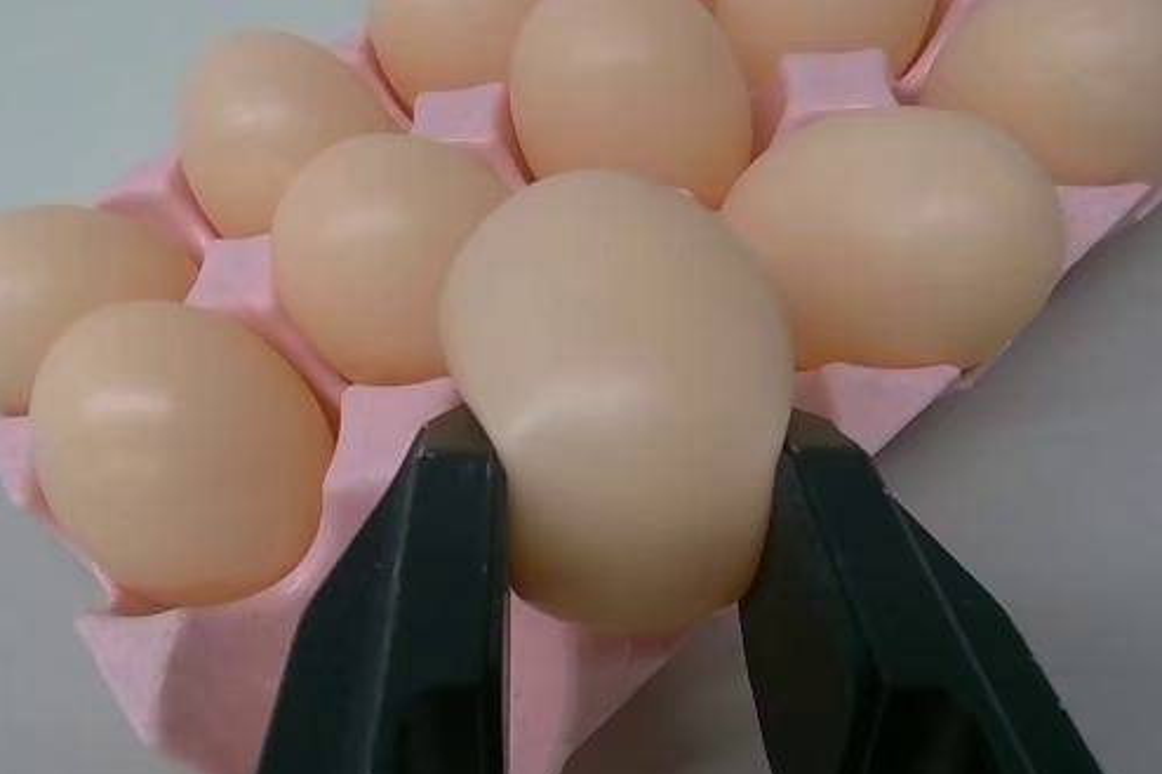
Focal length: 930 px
Please tell me the depth of the smooth orange-tan egg seen at (182, 443) as seen from the camera. Reply in plain English.
Maybe 121 millimetres.
Please tell me the depth of the egg carton as seen from the camera. Reply in plain English.
Maybe 115 millimetres.
How wide is the smooth orange-tan egg seen at (182, 443), for grasping purposes? Reply in plain English.
Something like 44 millimetres.
How far is the egg carton seen at (191, 674) to the smooth orange-tan egg seen at (182, 443)? Reply in plain English.
Just about 29 millimetres.
